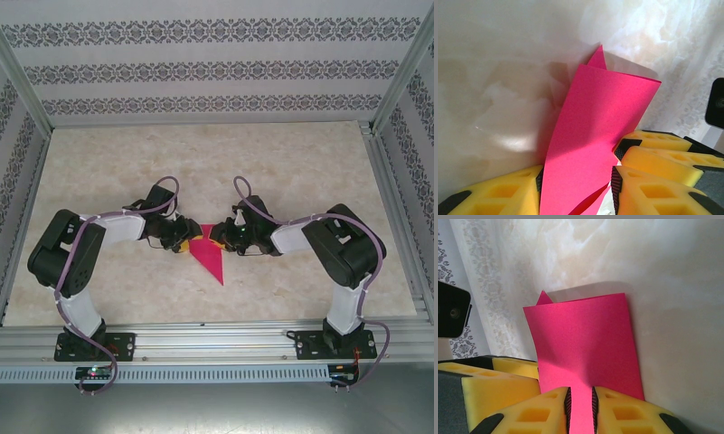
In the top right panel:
Give the two-axis move, ignoring depth, that centers the gripper on the pink paper at [594, 134]. Measure in cm. Digits only. Positive means right and up.
Answer:
+0.9, +1.4
Along the direction of approach, how far does the pink paper at [594, 134] lie ahead of the tips? Measure in cm. Digits only.
Answer:
1.6
